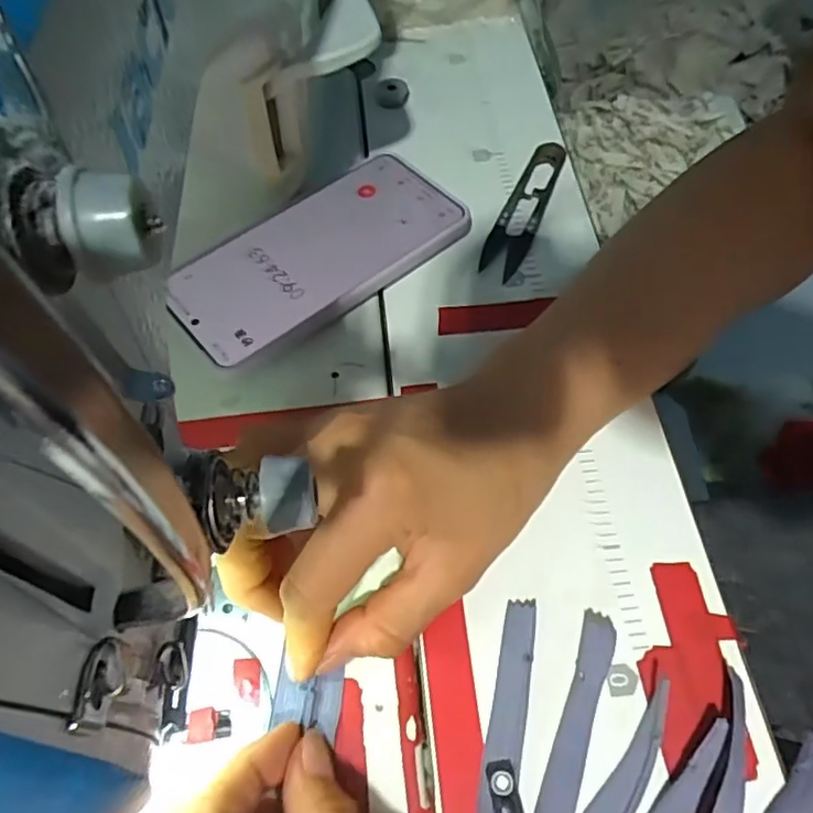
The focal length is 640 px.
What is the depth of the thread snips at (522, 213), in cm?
35.4
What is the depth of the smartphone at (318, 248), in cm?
33.0
